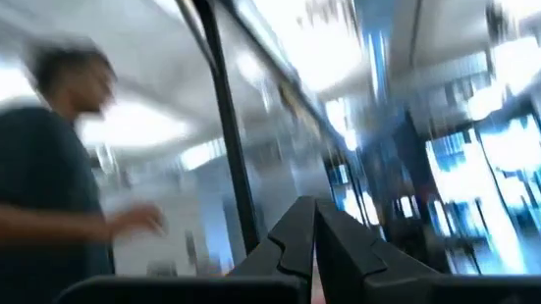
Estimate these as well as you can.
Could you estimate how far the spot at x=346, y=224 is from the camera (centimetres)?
Somewhere near 8.1 centimetres.
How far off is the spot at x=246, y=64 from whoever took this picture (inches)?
The depth is 100.4 inches.
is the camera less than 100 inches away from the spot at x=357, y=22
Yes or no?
Yes.
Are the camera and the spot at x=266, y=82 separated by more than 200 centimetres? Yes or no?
Yes.
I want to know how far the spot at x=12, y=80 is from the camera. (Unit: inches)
About 77.4 inches from the camera.
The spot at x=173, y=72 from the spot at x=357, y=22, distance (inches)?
Roughly 56.0 inches.
